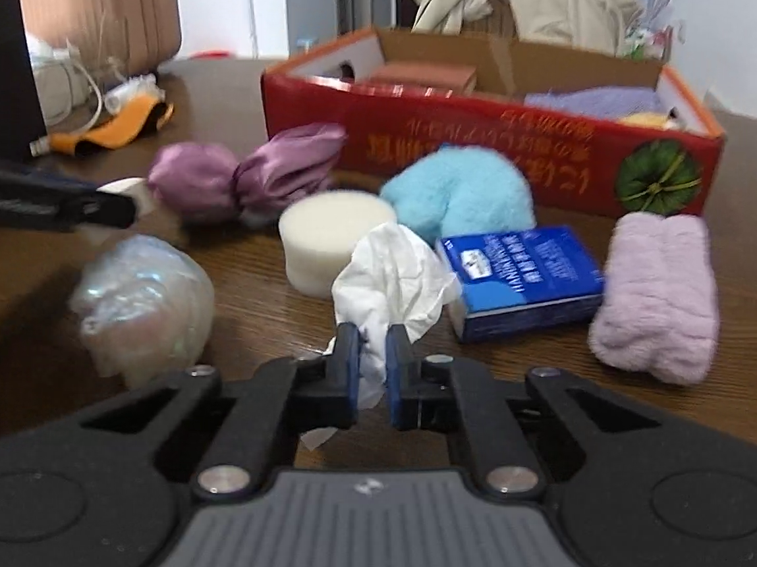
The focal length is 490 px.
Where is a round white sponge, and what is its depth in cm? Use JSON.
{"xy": [336, 249], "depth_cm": 22.8}
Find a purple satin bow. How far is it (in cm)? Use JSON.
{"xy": [244, 174], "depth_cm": 27.5}
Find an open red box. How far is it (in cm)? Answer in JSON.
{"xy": [561, 166], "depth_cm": 29.4}
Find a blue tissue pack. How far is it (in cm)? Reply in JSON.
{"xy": [521, 282], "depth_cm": 21.0}
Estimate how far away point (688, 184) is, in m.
0.26
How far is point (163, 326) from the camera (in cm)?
16.7
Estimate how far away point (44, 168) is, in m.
0.40
